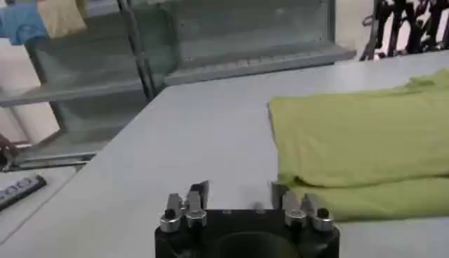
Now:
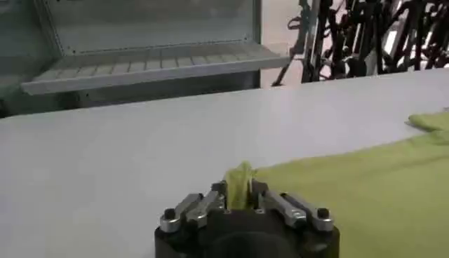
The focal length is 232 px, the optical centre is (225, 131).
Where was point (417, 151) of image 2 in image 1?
[398, 90]
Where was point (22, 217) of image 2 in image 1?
[193, 110]
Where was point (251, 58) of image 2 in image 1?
[321, 53]
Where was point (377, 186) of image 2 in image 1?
[356, 101]
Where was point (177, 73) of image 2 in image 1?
[259, 68]
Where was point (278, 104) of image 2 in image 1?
[320, 75]
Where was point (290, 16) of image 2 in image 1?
[364, 15]
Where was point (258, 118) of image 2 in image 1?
[304, 81]
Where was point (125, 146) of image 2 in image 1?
[229, 93]
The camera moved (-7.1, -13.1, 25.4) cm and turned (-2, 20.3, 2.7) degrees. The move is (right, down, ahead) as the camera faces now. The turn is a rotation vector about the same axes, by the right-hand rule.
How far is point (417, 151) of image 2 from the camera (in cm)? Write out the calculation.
Match in image 1: (398, 90)
Lens distortion: small
With the camera's turn undone = (398, 90) rotated by (2, -20.3, -2.7) degrees = (292, 84)
Disparity in x = 292 − 417 = -125 px
Pixels from centre = 292 − 225 = 67 px
Depth = (focal length × move right − pixels from centre × move ahead) ÷ disparity = (232 × (-7.1) − 67 × 25.4) ÷ (-125) = (-1647.2 − 1701.8) ÷ (-125) = -3349 ÷ (-125) = 26.8 cm
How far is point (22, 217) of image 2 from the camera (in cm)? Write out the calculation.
Match in image 1: (193, 110)
Lens distortion: small
With the camera's turn undone = (193, 110) rotated by (2, -20.3, -2.7) degrees = (99, 102)
Disparity in y = 102 − 217 = -115 px
Pixels from centre = 102 − 131 = -29 px
Depth = (focal length × move down − pixels from centre × move ahead) ÷ disparity = (232 × (-13.1) − (-29) × 25.4) ÷ (-115) = (-3039.2 − (-736.6)) ÷ (-115) = -2302.6 ÷ (-115) = 20.0 cm
